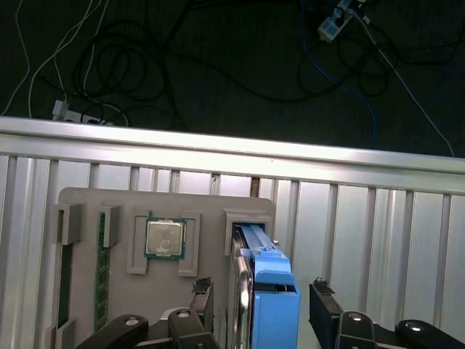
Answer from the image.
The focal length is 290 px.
**Question:** If the square chip @ column 165, row 237 were packed so it is in the same image column as the disk, would that mean pushing it left?
Options: no | yes
**Answer:** no

**Question:** Suppose something hits the square chip @ column 165, row 237 on the side next to the disk. Does the square chip @ column 165, row 237 move right or left in the image?
Options: right | left
**Answer:** left

**Question:** Which vertical rule-of-thirds line is the grey moulded tray @ column 88, row 200 nearer to: right or left?
Options: right | left
**Answer:** left

**Question:** If you ran a tape measure from the lens to each object, which of the disk or the square chip @ column 165, row 237 would give the smaller reading?
Options: the disk | the square chip
**Answer:** the disk

